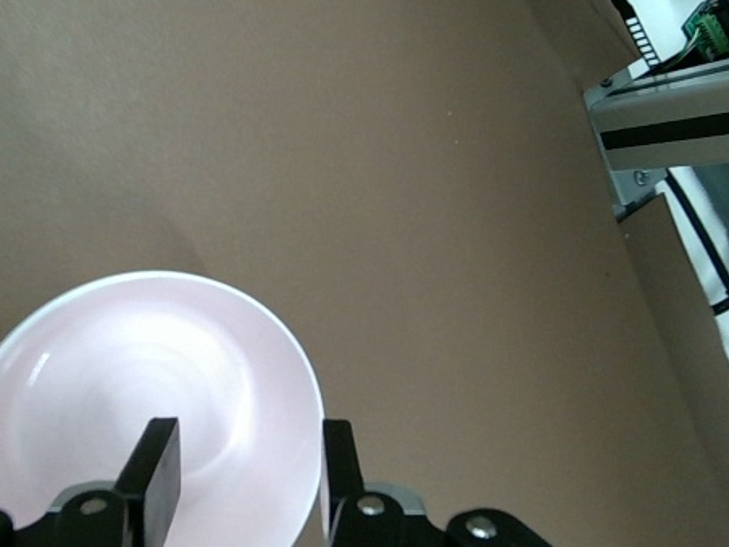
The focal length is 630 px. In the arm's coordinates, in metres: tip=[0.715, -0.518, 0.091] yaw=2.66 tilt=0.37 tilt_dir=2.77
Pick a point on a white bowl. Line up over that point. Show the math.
White bowl: pixel (128, 349)
Going straight down, the gripper lands at: (184, 371)
Gap right in the image ≈ -0.020 m
Gap up in the image ≈ 0.011 m
Image right, in the arm's axes = (cos(yaw), sin(yaw)) = (cos(2.66), sin(2.66)) = (-0.886, 0.463)
Image up, in the arm's axes = (-sin(yaw), cos(yaw)) = (-0.463, -0.886)
Move = gap right × image right + gap up × image up = -0.020 × (-0.886, 0.463) + 0.011 × (-0.463, -0.886) = (0.013, -0.019) m
New position = tip + move = (0.715, -0.518) + (0.013, -0.019) = (0.728, -0.537) m
Distance to move = √(0.013² + (-0.019)²) = 0.023 m
Lined up to begin with (within 0.02 m)? 0.023 ≥ 0.02, so no
